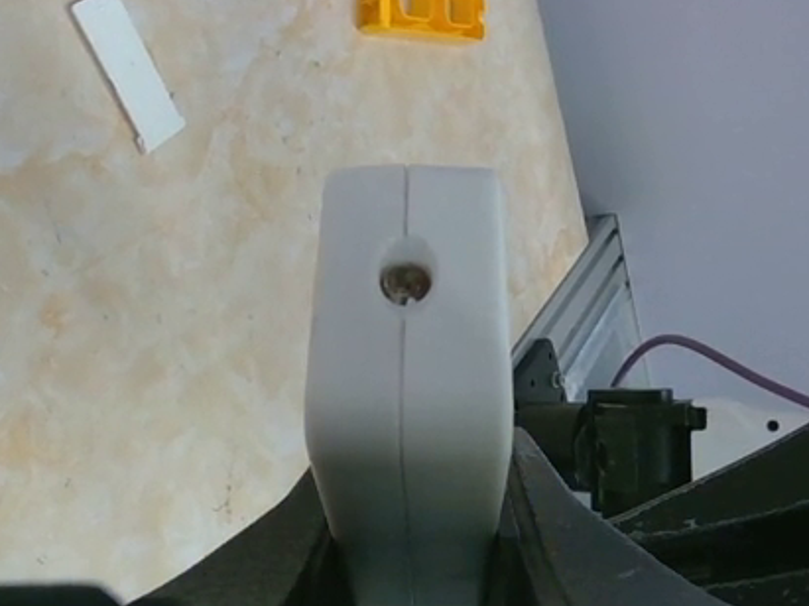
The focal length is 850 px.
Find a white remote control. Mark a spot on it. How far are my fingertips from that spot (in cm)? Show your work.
Where the fingertips would meet: at (433, 447), depth ≈ 14.9 cm
White remote control: at (408, 357), depth ≈ 8.6 cm
Ahead = object depth - fingertip depth = 8.6 - 14.9 = -6.3 cm
Right of the fingertips ≈ -0.2 cm
Down from the fingertips ≈ -1.7 cm
Total distance = √(ahead² + right² + down²) = √((-6.3)² + (-0.2)² + (-1.7)²) = 6.5 cm
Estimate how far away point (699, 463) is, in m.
0.504
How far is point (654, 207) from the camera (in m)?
0.814
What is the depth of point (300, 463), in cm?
43.3
